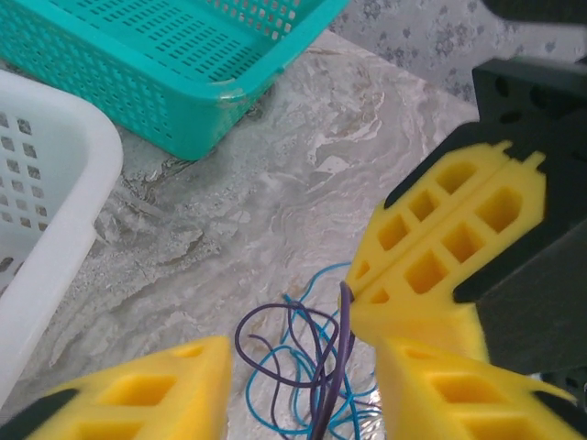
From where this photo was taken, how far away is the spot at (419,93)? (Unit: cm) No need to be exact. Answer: Around 46 cm
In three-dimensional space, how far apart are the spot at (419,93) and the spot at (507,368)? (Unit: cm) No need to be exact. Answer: Around 44 cm
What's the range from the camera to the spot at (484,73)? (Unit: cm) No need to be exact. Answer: Around 12 cm
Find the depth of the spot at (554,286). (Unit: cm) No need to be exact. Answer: Around 8 cm
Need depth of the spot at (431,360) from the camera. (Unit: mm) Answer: Around 75 mm
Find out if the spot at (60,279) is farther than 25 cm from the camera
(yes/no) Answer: No
